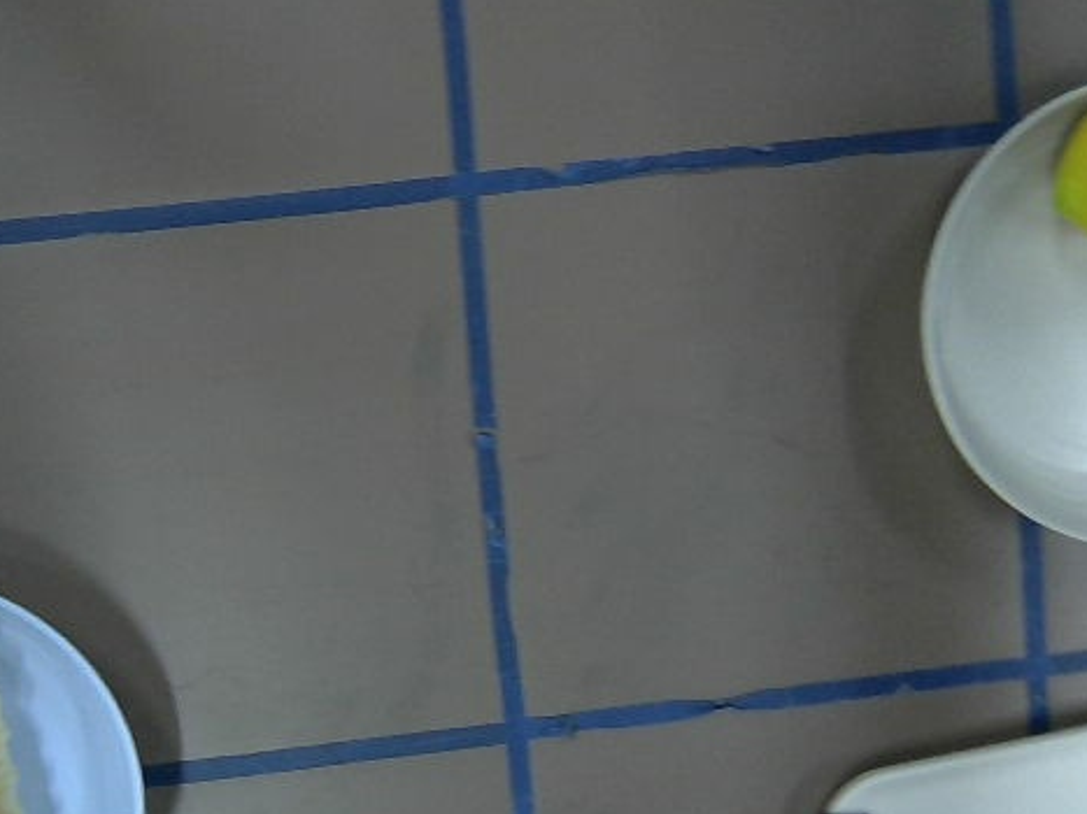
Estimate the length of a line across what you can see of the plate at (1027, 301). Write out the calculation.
True size: about 16.6 cm
Edge pixels: (1029, 117), (1029, 515)
Apparent size = 515 - 117 = 398 px
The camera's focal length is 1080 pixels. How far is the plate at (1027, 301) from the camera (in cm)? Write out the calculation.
Depth = focal length * true size / apparent size = 1080 * 16.6 / 398 = 45.0 cm
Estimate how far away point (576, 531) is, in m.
0.469
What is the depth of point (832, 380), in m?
0.470
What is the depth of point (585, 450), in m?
0.467
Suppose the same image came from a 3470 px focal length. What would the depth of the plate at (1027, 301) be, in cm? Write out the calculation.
Depth = focal length * true size / apparent size = 3470 * 16.6 / 398 = 144.7 cm
